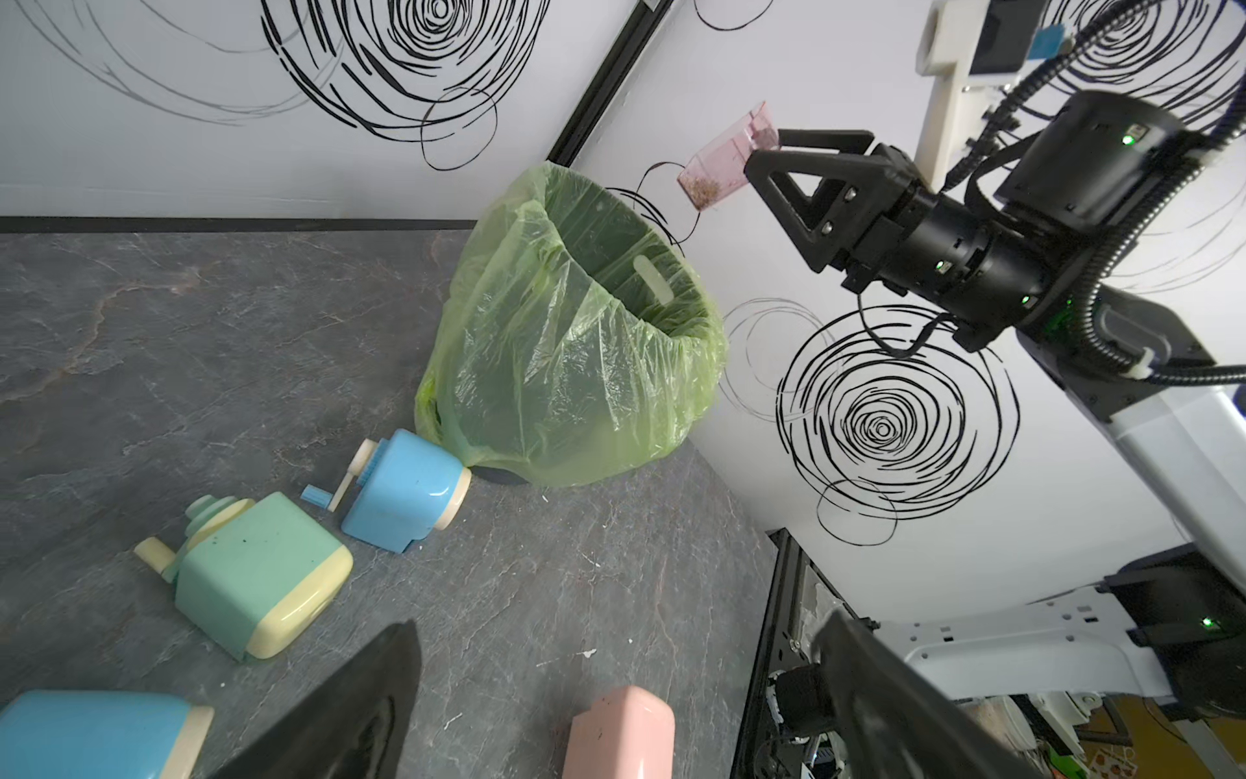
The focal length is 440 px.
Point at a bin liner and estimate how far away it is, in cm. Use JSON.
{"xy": [574, 377], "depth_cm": 29.3}
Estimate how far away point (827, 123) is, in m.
0.599
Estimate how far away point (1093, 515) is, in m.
0.593
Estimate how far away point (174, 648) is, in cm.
25.0
